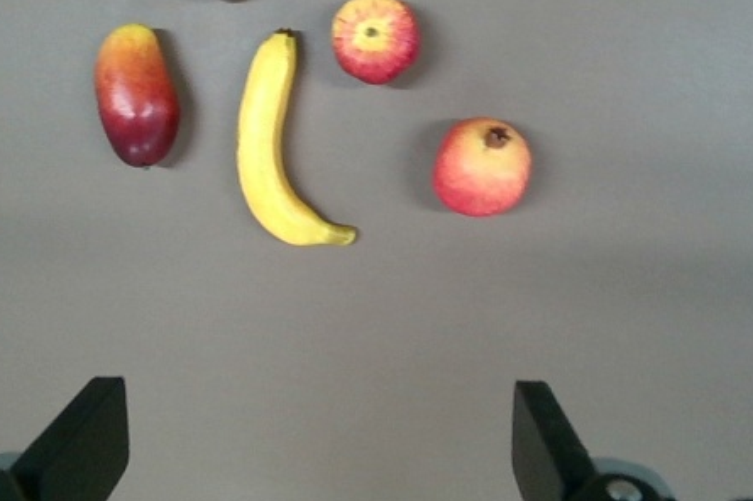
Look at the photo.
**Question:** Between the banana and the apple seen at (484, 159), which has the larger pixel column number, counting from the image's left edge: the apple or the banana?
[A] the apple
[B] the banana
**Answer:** [A] the apple

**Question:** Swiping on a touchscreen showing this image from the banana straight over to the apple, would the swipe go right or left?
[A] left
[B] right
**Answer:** [B] right

